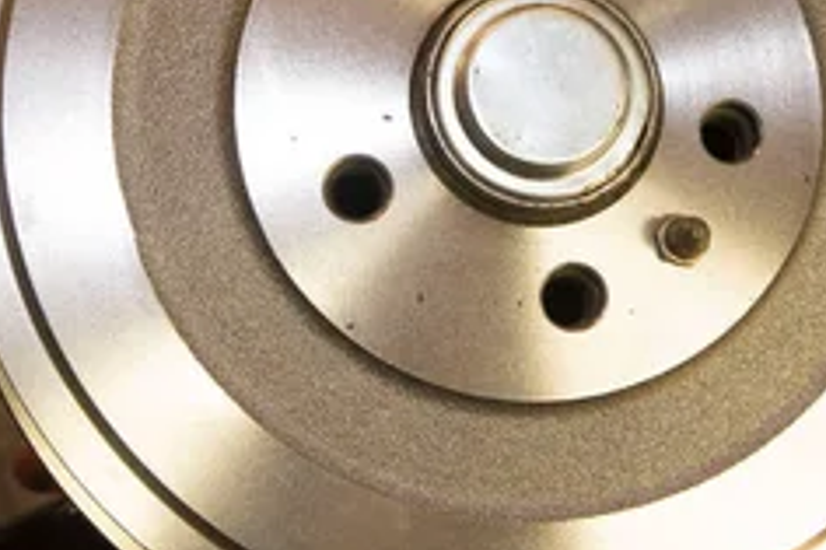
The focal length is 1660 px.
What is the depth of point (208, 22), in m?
0.47
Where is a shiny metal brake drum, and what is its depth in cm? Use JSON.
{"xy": [495, 138], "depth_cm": 45.2}
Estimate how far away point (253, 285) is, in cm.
45.8
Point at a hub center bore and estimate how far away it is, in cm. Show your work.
Location: (537, 96)
Opposite edges: (432, 40), (645, 155)
Size in pixels = sqrt((645 - 432)^2 + (155 - 40)^2) = 242 px
True size ≈ 6.7 cm
Distance from the camera = focal length * true size / size in pixels = 1660 * 6.7 / 242 = 46.0 cm
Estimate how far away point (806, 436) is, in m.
0.47
